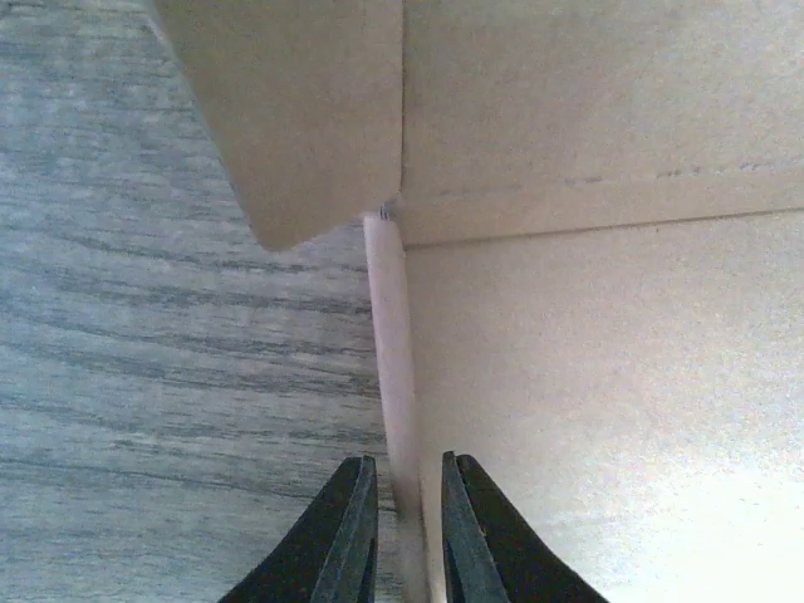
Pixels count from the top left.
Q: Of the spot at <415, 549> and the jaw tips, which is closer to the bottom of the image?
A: the spot at <415, 549>
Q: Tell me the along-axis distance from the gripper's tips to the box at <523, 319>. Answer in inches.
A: 1.3 inches
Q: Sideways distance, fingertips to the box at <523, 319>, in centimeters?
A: right 2.7 centimeters
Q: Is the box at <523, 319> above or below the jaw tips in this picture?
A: above
